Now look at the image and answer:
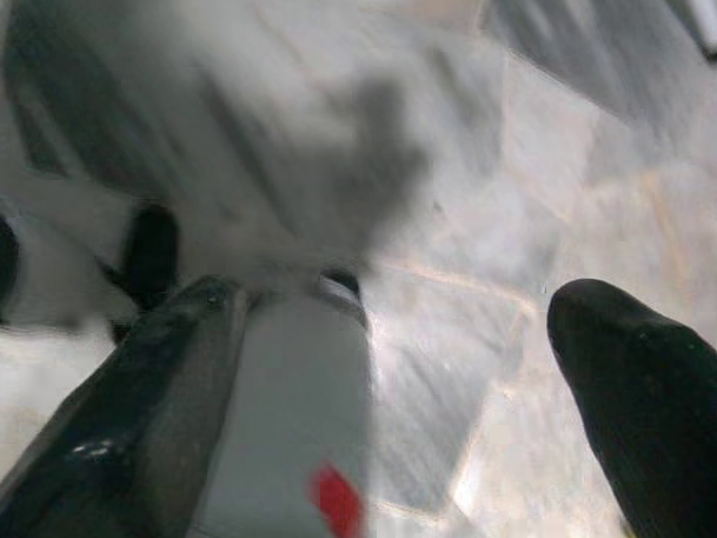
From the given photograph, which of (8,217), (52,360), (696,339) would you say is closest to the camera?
(696,339)

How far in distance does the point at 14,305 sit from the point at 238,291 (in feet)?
0.922

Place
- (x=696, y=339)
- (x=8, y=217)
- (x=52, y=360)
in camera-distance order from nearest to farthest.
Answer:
(x=696, y=339) < (x=8, y=217) < (x=52, y=360)

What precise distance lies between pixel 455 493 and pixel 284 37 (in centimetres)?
63.2

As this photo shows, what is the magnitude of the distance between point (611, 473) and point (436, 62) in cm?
61.3

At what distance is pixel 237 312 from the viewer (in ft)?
0.321

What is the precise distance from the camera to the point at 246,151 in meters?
0.608

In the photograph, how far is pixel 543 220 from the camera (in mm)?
628

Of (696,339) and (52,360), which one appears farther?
(52,360)

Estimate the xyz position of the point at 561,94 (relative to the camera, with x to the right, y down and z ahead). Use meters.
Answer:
(0.263, -0.227, 0.623)

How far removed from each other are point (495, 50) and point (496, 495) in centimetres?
58.3

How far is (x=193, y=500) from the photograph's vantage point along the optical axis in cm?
7.3

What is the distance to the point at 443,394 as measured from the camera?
0.628 meters

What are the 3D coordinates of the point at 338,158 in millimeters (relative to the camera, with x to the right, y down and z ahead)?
(-26, -142, 613)

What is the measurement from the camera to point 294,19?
1.977 ft

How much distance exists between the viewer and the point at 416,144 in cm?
61.6

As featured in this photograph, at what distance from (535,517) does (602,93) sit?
0.569 meters

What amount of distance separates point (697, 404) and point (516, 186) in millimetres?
600

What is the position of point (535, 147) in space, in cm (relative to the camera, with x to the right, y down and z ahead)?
(22.9, -15.8, 62.4)

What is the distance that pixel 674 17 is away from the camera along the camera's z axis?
626 millimetres

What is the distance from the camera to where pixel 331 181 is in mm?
614
